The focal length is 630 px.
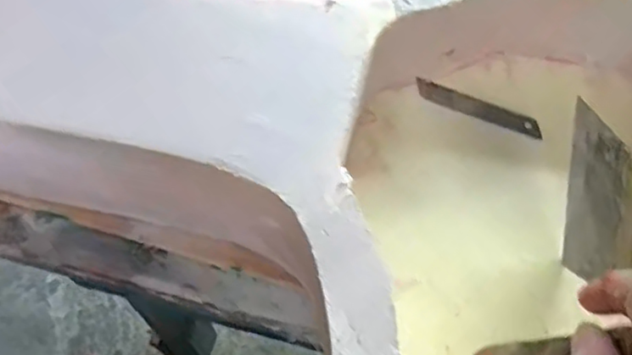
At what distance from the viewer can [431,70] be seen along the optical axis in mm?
497

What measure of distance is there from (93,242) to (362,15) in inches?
10.68

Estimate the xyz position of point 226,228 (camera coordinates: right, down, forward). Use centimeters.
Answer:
(-6.7, 3.8, 47.7)

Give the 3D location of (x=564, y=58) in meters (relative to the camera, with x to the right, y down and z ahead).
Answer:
(0.202, -0.097, 0.508)

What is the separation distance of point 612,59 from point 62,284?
105.0 centimetres

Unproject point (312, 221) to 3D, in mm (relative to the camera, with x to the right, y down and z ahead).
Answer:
(-2, 25, 354)

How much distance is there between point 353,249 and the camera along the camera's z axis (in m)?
0.350

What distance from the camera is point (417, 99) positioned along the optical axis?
48.8 centimetres

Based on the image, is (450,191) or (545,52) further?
(545,52)

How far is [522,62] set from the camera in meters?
0.510

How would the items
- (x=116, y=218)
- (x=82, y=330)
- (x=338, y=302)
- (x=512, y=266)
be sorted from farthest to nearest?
(x=82, y=330), (x=116, y=218), (x=512, y=266), (x=338, y=302)

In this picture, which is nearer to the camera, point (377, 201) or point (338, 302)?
point (338, 302)

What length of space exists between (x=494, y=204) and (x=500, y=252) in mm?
37

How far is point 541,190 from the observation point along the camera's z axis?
45.0 cm

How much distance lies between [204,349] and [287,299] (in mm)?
753

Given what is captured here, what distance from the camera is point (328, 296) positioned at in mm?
338

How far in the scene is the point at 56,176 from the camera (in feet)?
1.450

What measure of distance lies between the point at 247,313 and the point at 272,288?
2.7 centimetres

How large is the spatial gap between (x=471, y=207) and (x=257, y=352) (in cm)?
80.9

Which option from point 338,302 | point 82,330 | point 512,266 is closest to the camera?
point 338,302

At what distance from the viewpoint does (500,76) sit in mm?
499

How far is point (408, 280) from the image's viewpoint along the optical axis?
0.432 meters

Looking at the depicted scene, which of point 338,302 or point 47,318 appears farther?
point 47,318
